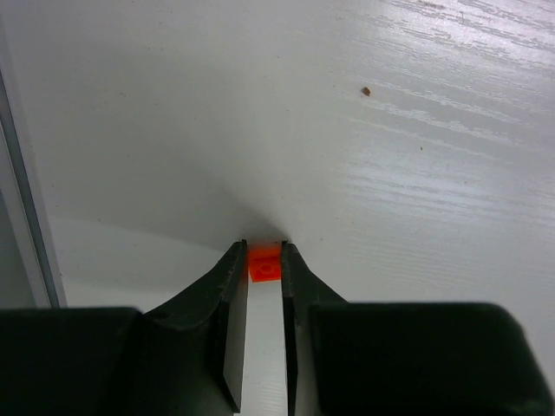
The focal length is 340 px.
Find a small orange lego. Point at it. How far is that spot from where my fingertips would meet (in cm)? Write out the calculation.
Where the fingertips would meet: at (265, 250), depth ≈ 14.9 cm
Small orange lego: at (264, 259), depth ≈ 14.7 cm
Ahead = object depth - fingertip depth = 14.7 - 14.9 = -0.2 cm
Right of the fingertips ≈ 0.0 cm
Down from the fingertips ≈ 0.4 cm
Distance = √(ahead² + right² + down²) = √((-0.2)² + 0.0² + 0.4²) = 0.4 cm
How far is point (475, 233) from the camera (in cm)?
14.2
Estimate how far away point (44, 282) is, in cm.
16.4
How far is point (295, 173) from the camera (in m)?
0.128
